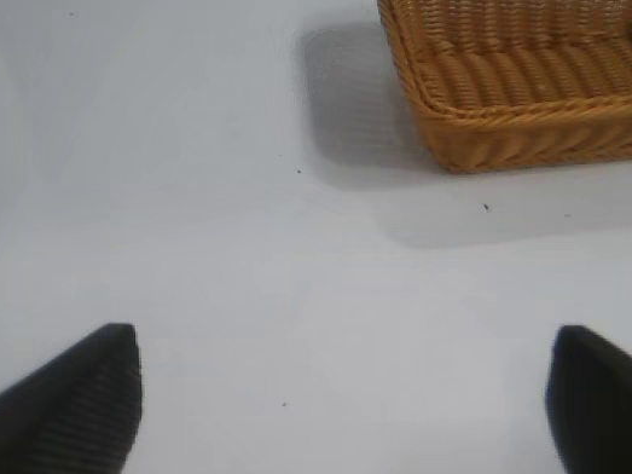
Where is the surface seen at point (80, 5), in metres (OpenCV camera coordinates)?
(-0.209, -0.206, 0.568)

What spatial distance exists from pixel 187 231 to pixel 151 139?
93mm

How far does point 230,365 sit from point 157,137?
19.5 cm

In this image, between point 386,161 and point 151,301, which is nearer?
point 151,301

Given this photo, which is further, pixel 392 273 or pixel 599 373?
pixel 392 273

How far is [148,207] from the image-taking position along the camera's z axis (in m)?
0.427

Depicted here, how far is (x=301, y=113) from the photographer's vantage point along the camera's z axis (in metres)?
0.476

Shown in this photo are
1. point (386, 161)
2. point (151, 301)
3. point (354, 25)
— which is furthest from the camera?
point (354, 25)

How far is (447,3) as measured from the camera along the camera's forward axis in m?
0.475

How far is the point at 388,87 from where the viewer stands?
0.487 meters

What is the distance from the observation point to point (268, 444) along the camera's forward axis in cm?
33.0

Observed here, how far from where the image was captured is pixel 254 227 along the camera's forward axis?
1.353ft

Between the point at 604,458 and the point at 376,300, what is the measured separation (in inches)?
10.81

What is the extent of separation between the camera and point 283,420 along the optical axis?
0.336m

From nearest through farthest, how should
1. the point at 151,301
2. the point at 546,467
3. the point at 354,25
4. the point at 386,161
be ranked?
the point at 546,467 < the point at 151,301 < the point at 386,161 < the point at 354,25

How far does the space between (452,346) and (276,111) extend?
22.8 centimetres

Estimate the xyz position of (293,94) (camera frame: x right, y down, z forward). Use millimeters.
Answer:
(-18, -111, 489)

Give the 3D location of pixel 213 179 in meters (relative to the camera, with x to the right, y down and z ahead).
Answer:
(-0.071, -0.040, 0.439)

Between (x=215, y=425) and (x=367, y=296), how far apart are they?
11.3 cm

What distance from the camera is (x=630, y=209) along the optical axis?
1.336ft

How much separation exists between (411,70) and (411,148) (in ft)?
0.244

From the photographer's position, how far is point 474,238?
0.397 meters

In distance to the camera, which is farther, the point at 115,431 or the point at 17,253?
the point at 17,253
